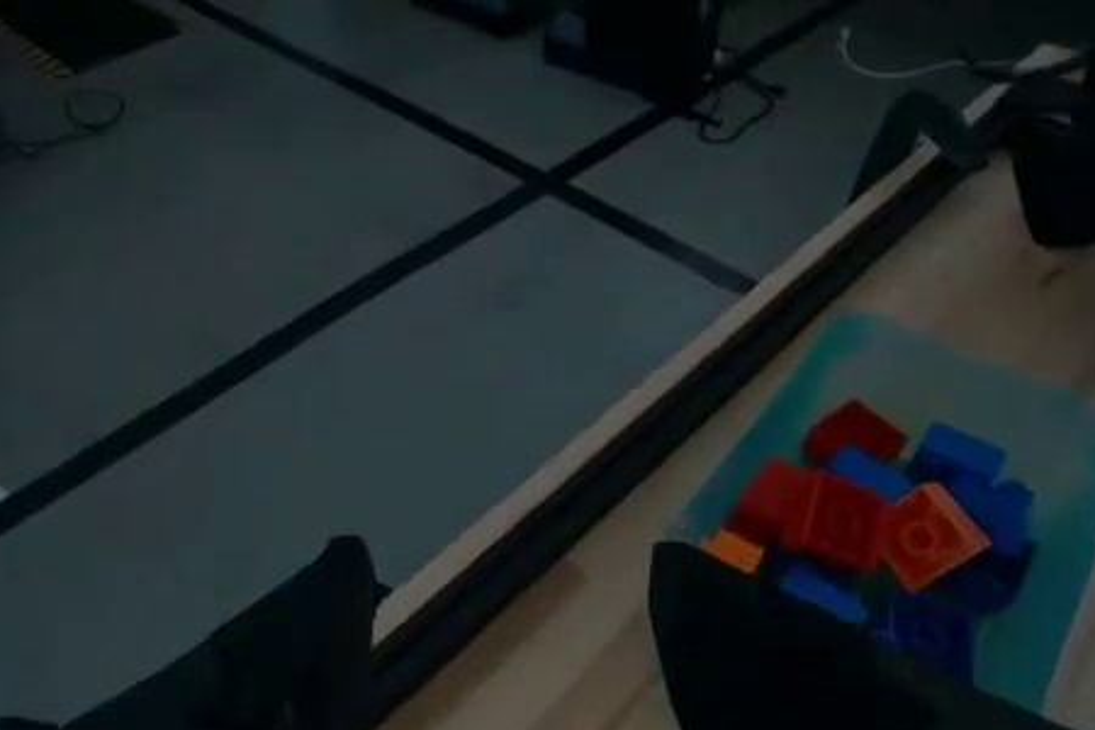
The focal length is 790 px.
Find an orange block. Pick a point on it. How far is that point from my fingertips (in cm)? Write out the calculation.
Where the fingertips would meet: pixel (526, 583), depth ≈ 11.0 cm
Orange block: pixel (930, 536), depth ≈ 31.0 cm
Ahead = object depth − fingertip depth = 31.0 − 11.0 = 20.0 cm
Right of the fingertips ≈ 17.9 cm
Down from the fingertips ≈ 1.7 cm
Distance = √(ahead² + right² + down²) = √(20.0² + 17.9² + 1.7²) = 26.9 cm
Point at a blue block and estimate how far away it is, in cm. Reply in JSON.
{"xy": [855, 463], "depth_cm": 34.5}
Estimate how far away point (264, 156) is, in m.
2.190
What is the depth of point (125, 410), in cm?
158.8
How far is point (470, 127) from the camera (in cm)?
225.6
